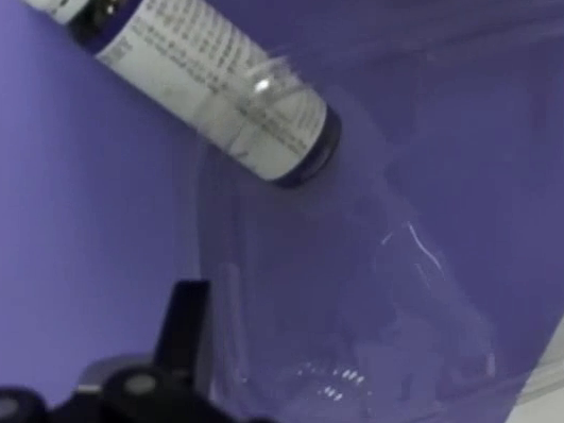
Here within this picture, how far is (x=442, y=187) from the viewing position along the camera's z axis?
23.3 centimetres

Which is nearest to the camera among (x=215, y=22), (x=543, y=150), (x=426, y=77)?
(x=215, y=22)

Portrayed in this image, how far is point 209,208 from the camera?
0.677 feet

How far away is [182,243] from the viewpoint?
207 millimetres

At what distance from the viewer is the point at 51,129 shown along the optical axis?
0.18 meters

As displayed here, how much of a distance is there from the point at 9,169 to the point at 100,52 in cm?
4.0

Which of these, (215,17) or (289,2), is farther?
(289,2)

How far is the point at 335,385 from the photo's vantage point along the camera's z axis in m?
0.24

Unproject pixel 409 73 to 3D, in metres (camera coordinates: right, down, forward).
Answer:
(0.035, -0.038, 0.215)

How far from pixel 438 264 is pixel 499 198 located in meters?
0.03

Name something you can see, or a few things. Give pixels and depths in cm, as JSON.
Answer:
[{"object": "loose bottle", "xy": [189, 52], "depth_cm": 16.5}]

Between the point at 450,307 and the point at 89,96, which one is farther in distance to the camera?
the point at 450,307

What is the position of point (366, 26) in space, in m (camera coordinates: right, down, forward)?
(0.022, -0.048, 0.204)

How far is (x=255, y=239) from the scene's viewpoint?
0.22 m

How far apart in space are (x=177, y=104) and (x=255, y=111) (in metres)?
0.02

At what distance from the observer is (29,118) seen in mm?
180

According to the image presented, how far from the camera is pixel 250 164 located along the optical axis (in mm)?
187

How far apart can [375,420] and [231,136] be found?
0.406ft
